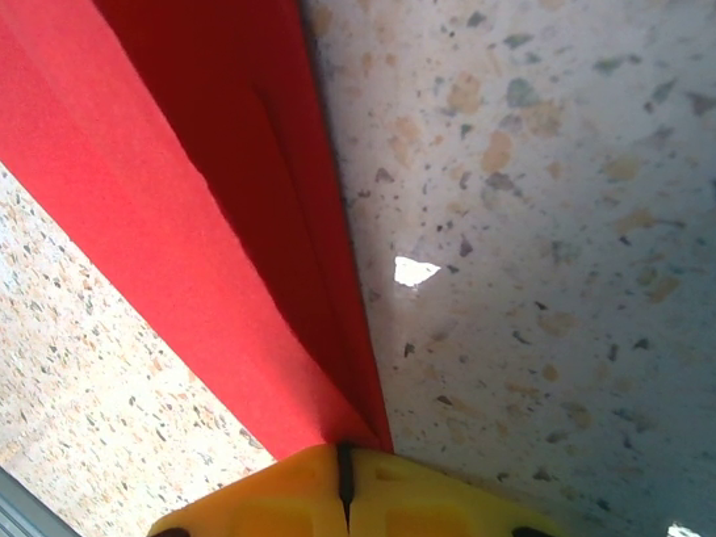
Tell me how far into the scene point (x=273, y=427) sits, measured from the camera. (Unit: millimetres)
99

Give me the depth of point (x=50, y=468). (Unit: millimetres)
199

Could you estimate how far point (x=97, y=214) is from the camera, in millimetres?
104

Give me the range from the camera to point (x=469, y=221). (Unit: millimetres)
62

